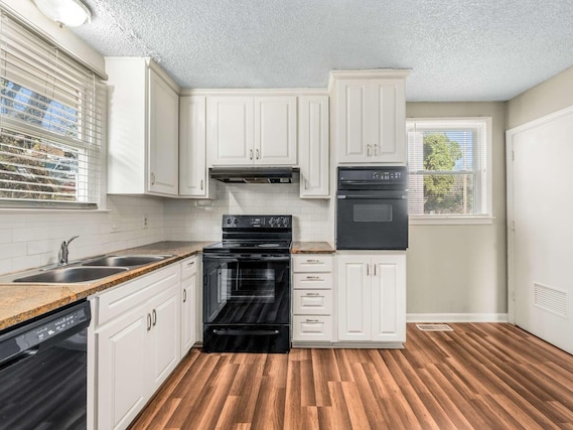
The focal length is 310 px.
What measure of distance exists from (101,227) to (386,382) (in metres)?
2.35

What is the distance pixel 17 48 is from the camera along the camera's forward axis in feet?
5.69

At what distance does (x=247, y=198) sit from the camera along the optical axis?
131 inches

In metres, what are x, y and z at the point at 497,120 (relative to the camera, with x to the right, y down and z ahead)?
(2.27, -1.01, 3.30)

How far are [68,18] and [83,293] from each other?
1628 millimetres

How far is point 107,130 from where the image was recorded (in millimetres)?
2462

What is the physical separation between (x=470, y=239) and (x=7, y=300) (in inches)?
144

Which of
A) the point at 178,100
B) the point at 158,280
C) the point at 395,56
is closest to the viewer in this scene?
the point at 158,280

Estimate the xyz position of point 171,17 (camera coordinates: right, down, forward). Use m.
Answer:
(-0.71, -1.22, 1.96)

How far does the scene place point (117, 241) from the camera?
2.56m

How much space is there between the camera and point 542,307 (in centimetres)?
286

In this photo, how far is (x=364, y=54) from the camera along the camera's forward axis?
2.39 meters

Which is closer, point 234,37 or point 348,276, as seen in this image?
point 234,37

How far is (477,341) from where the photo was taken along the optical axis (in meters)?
2.82

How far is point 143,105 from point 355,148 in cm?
175

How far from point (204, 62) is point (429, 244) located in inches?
109

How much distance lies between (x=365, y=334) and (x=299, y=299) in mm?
629

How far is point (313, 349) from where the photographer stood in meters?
2.72

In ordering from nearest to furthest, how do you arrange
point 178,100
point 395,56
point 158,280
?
point 158,280 < point 395,56 < point 178,100

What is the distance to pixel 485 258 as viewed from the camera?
10.8 feet

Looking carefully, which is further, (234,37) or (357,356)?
(357,356)

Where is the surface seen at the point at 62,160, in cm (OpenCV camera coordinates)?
(-143, -35, 206)

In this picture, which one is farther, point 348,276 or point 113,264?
point 348,276
